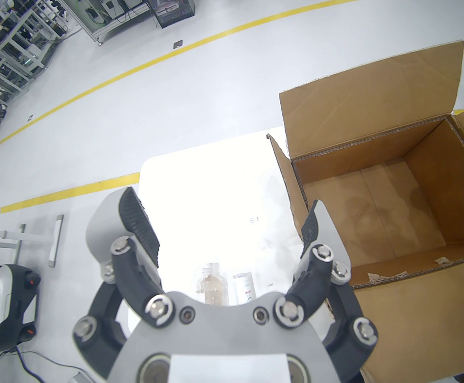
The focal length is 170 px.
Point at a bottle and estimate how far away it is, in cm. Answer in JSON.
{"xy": [211, 286], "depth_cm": 46.4}
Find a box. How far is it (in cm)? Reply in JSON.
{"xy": [376, 145], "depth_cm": 33.0}
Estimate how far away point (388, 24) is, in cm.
122.6
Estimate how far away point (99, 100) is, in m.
1.98
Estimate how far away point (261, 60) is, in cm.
145.2
